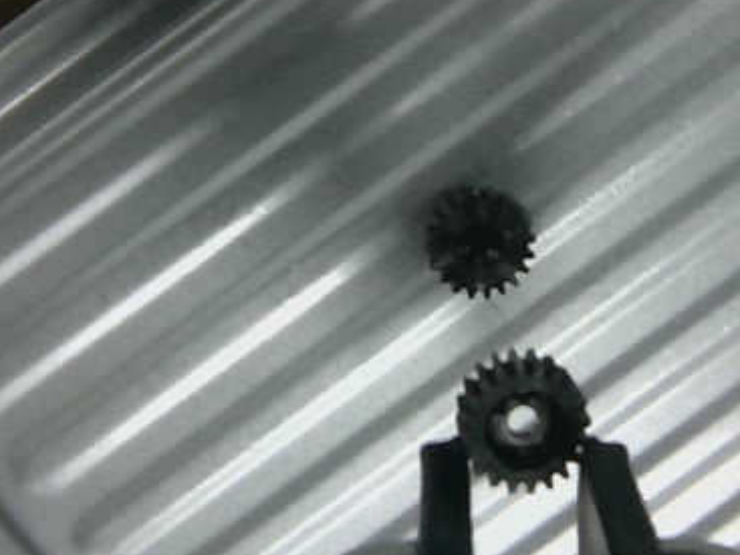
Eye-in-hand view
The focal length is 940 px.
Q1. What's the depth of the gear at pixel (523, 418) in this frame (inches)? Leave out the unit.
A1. 6.4

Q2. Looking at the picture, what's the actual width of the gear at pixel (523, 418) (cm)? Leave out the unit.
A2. 2.2

